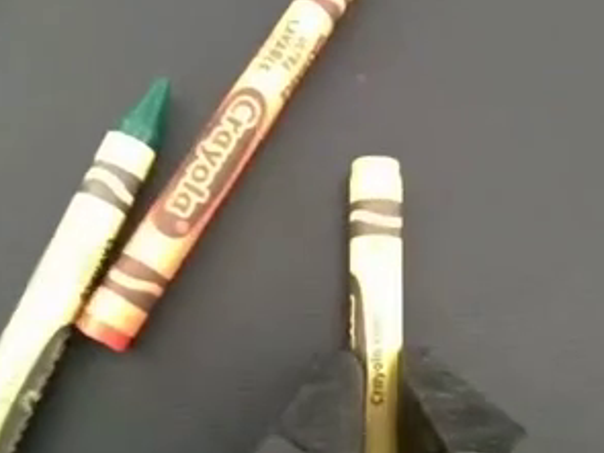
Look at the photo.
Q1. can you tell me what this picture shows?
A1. three crayons are on a dark grey surface, with the dark gripper fingers at the bottom around the pale yellow one on the right.

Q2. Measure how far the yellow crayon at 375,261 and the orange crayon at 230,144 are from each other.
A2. approximately 31mm

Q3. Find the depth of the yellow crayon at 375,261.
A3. approximately 110mm

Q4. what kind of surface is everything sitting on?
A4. it's a plain, dark grey surface.

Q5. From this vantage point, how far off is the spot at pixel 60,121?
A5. approximately 120mm

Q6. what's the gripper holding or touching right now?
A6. a pale yellow crayon

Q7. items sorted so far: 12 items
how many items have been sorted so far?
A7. 12 items have been sorted so far.

